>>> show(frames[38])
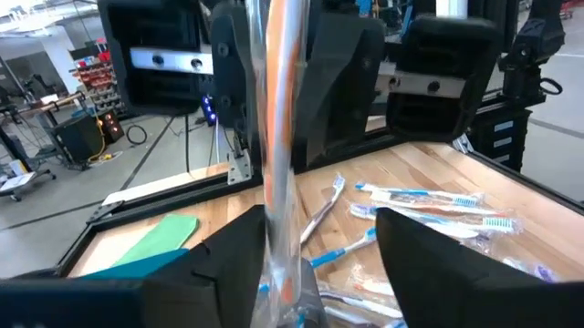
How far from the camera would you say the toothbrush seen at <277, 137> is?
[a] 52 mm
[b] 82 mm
b
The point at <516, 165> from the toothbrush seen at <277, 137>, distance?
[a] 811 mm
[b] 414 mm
a
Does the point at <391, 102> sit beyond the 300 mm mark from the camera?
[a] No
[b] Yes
a
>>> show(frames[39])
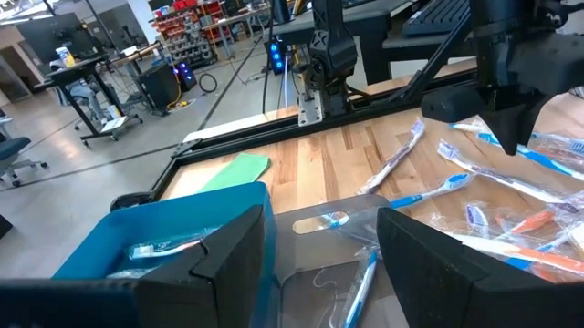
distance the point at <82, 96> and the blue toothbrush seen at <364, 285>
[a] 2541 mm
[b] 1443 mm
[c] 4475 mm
c
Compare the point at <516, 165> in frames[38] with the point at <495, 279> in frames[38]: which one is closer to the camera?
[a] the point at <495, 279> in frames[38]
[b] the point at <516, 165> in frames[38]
a
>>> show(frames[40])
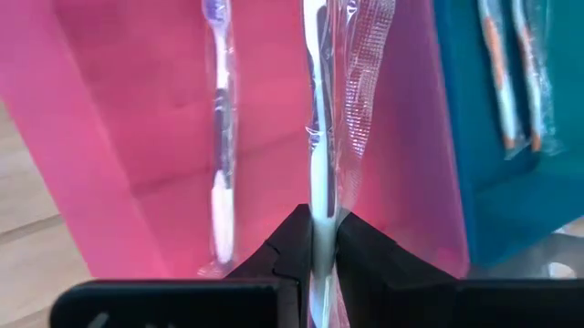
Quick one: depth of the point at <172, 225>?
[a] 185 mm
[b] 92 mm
a
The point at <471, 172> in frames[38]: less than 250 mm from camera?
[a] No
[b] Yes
a
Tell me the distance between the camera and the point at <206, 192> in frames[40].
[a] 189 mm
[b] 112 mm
a
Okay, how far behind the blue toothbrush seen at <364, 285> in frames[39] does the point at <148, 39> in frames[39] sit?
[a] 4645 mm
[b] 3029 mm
a
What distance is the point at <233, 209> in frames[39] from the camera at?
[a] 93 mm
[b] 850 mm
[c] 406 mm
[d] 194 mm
c
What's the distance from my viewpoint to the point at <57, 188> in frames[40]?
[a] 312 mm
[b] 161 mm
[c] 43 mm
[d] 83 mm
b
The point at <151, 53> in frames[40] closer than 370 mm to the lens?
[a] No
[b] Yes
b
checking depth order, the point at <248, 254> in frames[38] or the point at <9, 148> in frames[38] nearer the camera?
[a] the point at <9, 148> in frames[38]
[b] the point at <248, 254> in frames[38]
b
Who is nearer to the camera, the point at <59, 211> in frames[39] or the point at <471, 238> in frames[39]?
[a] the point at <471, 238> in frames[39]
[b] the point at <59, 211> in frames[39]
a
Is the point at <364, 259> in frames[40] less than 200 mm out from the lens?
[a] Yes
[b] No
a
